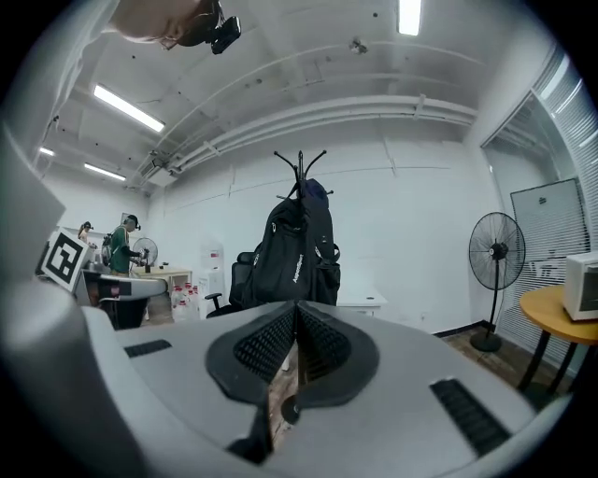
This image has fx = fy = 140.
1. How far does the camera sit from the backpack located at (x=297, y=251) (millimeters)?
508
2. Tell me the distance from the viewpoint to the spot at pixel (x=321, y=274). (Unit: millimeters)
440
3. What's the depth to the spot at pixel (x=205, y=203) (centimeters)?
241.0
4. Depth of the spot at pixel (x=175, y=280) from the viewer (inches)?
86.7
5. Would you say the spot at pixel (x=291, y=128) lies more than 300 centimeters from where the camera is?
No
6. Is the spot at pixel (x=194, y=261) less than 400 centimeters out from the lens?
Yes
